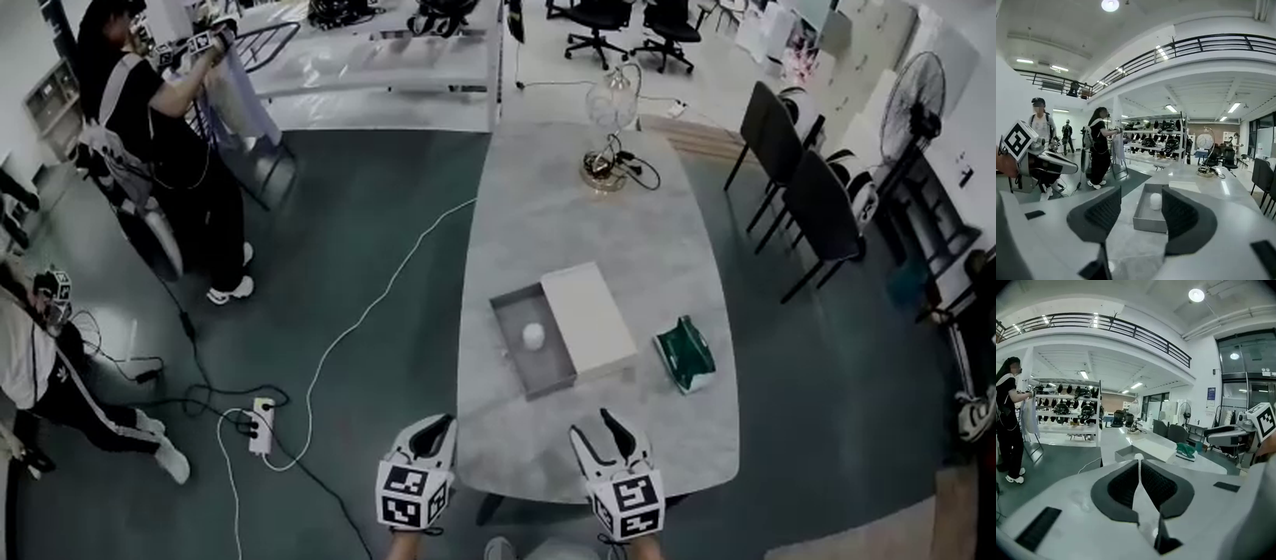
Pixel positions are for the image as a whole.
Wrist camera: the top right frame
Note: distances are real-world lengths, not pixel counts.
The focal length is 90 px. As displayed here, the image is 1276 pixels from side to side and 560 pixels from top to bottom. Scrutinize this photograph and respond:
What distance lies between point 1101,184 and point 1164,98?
11.413 feet

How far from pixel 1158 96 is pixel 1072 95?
419.7cm

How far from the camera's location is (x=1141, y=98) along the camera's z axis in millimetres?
3539

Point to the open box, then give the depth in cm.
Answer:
(1143, 220), 22.5 cm

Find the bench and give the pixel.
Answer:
(1224, 188)

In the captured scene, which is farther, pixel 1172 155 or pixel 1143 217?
pixel 1172 155

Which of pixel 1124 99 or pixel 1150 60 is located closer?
pixel 1150 60

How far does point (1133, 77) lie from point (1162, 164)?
243.5 centimetres

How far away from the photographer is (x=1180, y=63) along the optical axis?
1.515 metres

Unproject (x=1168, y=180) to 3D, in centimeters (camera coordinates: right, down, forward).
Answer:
(23.0, 28.9, 59.9)

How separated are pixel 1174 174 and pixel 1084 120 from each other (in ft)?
18.135

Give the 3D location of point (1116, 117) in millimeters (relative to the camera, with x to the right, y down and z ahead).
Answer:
(-625, -718, 2837)

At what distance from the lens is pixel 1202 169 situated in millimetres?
672

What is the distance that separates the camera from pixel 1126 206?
35.2 centimetres

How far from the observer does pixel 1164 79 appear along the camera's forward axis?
1.851 meters

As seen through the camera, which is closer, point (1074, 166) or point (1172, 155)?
point (1074, 166)

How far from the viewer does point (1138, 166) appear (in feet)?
10.600

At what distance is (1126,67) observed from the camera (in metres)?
2.817

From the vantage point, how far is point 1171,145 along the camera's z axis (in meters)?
1.983
